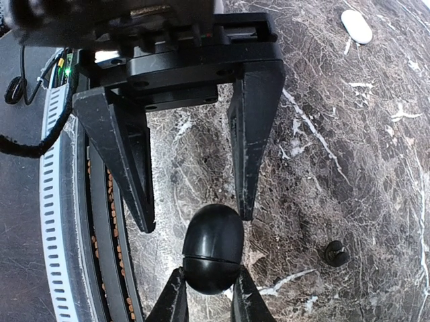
spatial distance the point at (126, 43) to the black pebble-shaped charging case at (212, 247): 7.1 cm
the black pebble-shaped charging case at (212, 247) depth estimate: 7.8 cm
further back: the point at (282, 311) or the point at (73, 178): the point at (73, 178)
camera-to-point at (369, 146) distance: 22.2 cm
depth of the point at (11, 119): 29.3 cm
the point at (126, 43) vs the point at (11, 206) closest: the point at (126, 43)
measured distance the point at (11, 206) to the point at (73, 178): 13.3 cm
